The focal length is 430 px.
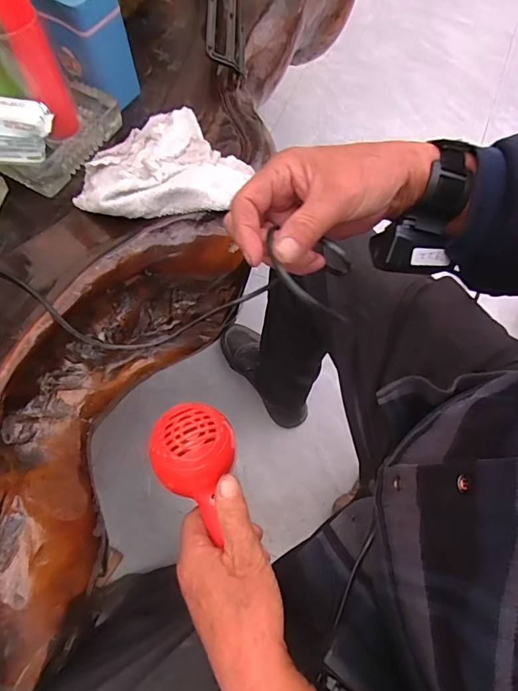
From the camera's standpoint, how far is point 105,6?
18.55 inches

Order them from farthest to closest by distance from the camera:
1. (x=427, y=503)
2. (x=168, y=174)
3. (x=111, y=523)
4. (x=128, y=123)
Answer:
(x=111, y=523), (x=128, y=123), (x=168, y=174), (x=427, y=503)

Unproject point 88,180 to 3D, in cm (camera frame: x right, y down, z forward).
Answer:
(-20.1, -19.5, 51.4)

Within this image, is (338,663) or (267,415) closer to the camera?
(338,663)

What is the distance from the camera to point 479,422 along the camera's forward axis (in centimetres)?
28.7

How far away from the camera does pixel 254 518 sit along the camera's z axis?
0.906 metres

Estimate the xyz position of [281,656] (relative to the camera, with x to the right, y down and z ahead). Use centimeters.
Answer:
(1.4, 20.1, 28.2)

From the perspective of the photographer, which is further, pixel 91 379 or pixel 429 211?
pixel 91 379

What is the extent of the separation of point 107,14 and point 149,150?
14.4 cm

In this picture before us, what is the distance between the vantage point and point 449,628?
0.252 metres

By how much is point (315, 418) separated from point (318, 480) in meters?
0.133

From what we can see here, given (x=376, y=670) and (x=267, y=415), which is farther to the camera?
(x=267, y=415)

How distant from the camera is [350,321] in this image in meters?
0.520

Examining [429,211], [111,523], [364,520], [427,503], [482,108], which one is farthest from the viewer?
[482,108]

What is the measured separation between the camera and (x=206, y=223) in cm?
49.1

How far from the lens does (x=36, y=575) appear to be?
35.9 centimetres

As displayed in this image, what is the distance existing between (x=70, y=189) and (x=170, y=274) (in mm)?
160

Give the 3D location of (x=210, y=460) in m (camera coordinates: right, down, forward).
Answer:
(-0.038, 0.091, 0.346)

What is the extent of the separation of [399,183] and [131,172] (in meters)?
0.321

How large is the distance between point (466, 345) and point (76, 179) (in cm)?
50.0

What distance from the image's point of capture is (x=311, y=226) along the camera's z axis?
0.292 meters

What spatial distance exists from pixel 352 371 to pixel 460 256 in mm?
228

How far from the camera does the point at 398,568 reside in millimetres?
314
